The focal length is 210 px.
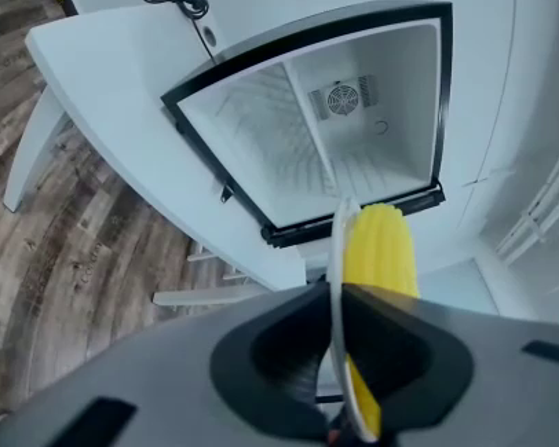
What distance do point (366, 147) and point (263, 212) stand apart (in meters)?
0.359

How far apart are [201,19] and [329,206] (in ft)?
2.080

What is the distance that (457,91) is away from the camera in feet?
2.310

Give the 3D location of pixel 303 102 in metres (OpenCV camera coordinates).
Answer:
(0.034, -0.209, 0.321)

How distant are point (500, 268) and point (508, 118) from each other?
213.2 cm

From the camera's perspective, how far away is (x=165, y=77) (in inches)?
12.68

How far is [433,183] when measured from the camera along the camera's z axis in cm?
40.9

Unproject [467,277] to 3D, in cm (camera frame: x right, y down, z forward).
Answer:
(233.4, 82.9, 199.8)

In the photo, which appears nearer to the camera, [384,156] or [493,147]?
[384,156]

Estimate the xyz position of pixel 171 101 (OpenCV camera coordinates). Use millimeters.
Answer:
(-181, -181, 291)

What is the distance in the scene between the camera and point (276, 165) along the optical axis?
0.621m

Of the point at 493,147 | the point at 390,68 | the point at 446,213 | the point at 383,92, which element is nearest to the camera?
the point at 390,68

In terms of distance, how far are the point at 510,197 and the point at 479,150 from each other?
4.056ft

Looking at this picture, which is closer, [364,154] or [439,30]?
[439,30]

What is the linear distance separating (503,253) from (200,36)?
138.14 inches

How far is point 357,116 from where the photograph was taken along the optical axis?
48.7 cm

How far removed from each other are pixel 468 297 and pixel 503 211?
1218 millimetres

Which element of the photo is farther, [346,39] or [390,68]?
[390,68]

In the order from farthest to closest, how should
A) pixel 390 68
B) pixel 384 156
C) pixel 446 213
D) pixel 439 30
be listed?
pixel 446 213 > pixel 384 156 > pixel 390 68 > pixel 439 30

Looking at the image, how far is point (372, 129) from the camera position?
0.516 metres

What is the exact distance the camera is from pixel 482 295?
1794 mm

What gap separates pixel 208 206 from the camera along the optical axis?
0.405 metres

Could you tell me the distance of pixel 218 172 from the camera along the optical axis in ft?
1.365
